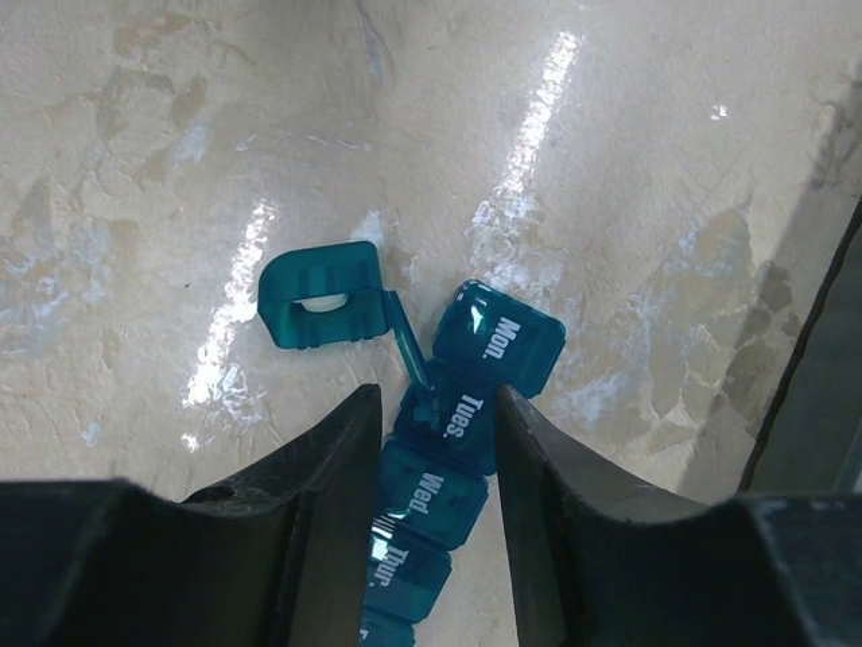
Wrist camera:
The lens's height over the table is nineteen centimetres.
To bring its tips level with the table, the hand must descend five centimetres.
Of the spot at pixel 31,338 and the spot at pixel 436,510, the spot at pixel 436,510 is higher.
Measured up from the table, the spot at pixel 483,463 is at two centimetres.
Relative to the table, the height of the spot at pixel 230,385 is zero centimetres.
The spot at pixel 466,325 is two centimetres above the table.
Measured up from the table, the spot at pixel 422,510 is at two centimetres.
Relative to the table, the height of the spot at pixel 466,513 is two centimetres.
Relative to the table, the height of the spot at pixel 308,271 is three centimetres.
